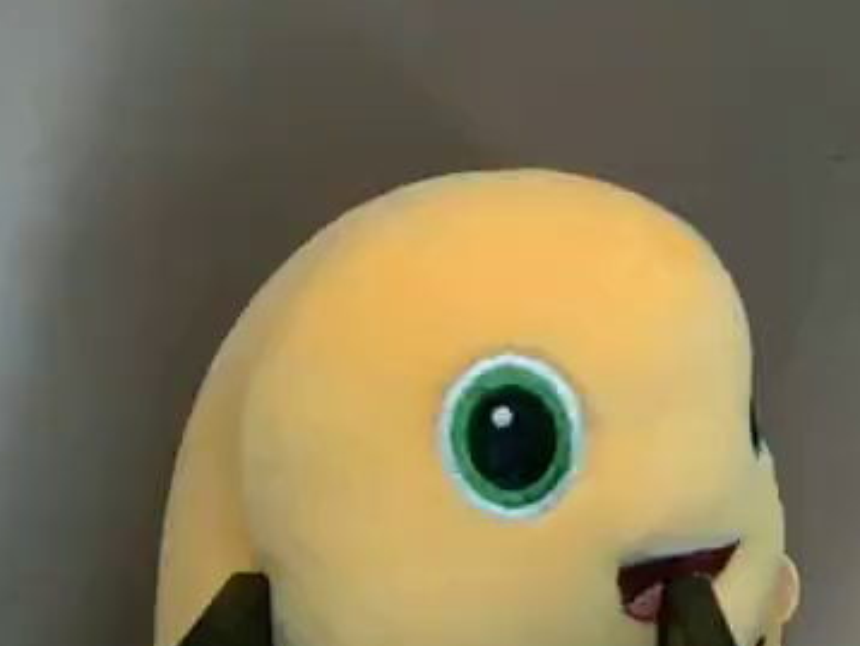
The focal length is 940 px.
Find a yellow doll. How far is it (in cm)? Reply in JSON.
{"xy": [474, 428], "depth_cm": 13.6}
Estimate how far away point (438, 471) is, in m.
0.136
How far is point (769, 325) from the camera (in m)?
0.254
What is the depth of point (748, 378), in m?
0.148
